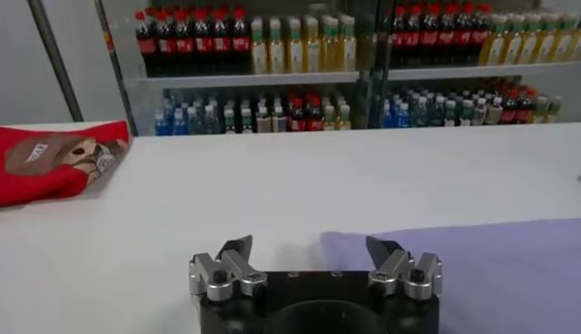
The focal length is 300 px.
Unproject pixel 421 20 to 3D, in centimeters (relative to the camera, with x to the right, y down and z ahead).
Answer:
(52.6, -60.7, 119.3)

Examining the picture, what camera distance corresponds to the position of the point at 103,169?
1.215 feet

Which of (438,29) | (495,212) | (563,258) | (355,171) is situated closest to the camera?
(563,258)

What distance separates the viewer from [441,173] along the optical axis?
381mm

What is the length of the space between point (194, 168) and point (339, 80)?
98.3 centimetres

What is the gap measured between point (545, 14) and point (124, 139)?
1623 millimetres

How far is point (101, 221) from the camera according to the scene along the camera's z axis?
0.985ft

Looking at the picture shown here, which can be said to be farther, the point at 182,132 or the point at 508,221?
the point at 182,132

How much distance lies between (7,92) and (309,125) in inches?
70.48

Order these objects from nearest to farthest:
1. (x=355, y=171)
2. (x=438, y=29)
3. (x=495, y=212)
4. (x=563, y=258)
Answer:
(x=563, y=258) → (x=495, y=212) → (x=355, y=171) → (x=438, y=29)

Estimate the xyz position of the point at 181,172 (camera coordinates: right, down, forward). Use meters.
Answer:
(-0.140, 0.001, 0.383)

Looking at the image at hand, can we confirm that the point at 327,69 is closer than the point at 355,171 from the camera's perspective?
No

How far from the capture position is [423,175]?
0.38 meters

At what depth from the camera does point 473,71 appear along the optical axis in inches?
50.05

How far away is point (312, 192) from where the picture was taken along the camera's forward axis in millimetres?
346

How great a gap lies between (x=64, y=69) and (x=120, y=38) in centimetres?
96.0

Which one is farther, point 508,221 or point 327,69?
point 327,69

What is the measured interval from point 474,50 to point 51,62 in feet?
7.19

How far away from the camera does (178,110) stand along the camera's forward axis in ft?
4.22

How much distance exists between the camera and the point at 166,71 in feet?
3.92

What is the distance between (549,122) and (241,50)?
1463mm

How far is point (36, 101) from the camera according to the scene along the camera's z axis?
1770 mm

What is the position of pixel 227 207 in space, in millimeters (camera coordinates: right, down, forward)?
(-68, 38, 322)
